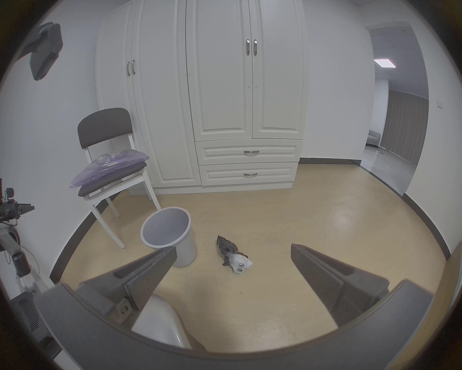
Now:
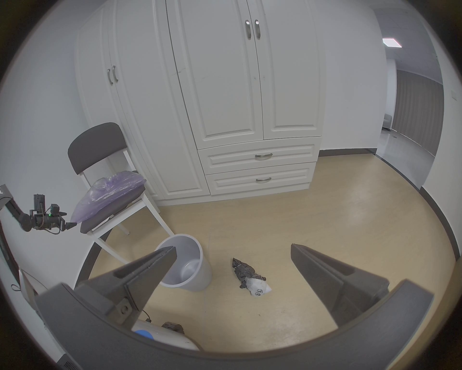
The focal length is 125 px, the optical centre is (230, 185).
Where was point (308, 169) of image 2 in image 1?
[291, 169]
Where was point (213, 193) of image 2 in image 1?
[204, 184]
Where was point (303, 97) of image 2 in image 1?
[287, 105]
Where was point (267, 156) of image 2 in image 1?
[254, 153]
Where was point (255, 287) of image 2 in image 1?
[237, 262]
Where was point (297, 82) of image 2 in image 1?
[283, 92]
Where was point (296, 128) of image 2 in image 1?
[280, 131]
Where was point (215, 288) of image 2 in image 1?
[199, 265]
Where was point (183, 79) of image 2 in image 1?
[191, 81]
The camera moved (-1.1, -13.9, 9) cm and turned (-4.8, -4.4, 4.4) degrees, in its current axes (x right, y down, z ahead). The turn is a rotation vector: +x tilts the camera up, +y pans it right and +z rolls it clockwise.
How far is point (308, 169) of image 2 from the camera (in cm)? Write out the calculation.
Same point in image 1: (291, 169)
Lens distortion: too large to triangulate
Estimated depth: about 81.6 cm
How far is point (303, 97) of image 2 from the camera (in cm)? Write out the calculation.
Same point in image 1: (287, 105)
Lens distortion: too large to triangulate
Estimated depth: about 53.5 cm
